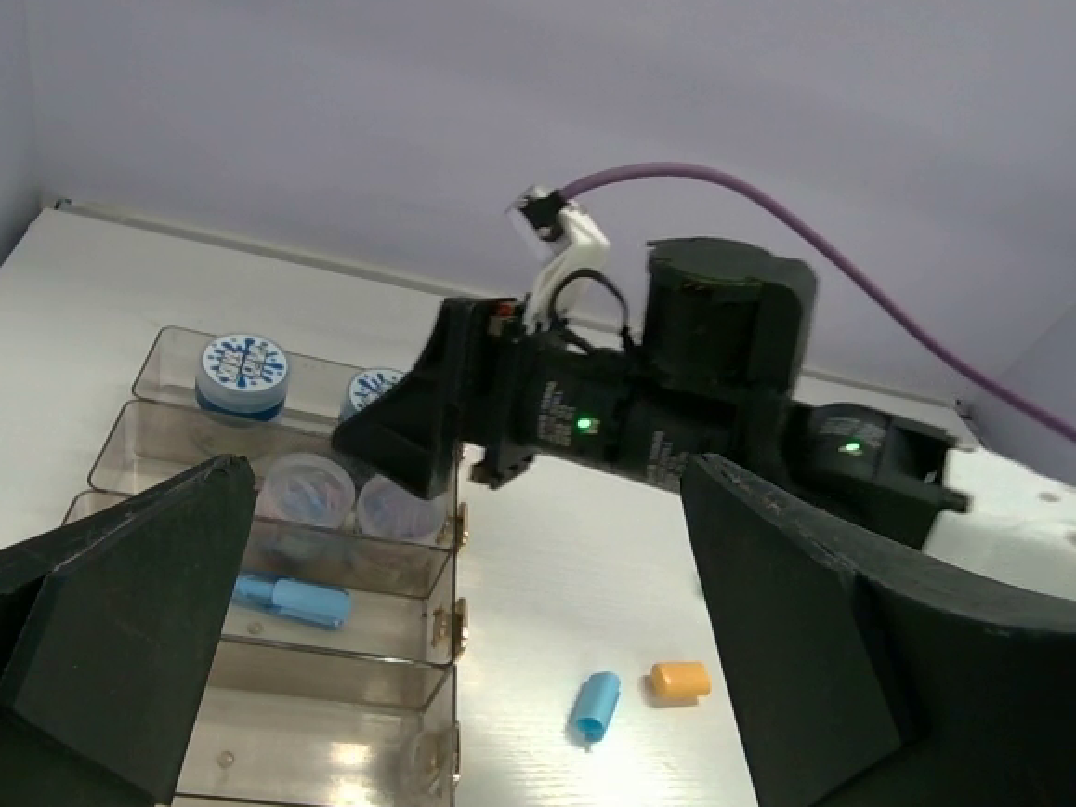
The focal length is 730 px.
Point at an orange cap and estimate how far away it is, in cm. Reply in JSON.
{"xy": [677, 683], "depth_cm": 50.0}
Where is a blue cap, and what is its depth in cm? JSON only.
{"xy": [597, 698], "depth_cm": 47.5}
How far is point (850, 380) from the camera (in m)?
0.949
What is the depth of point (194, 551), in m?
0.123
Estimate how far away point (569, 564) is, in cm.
56.5
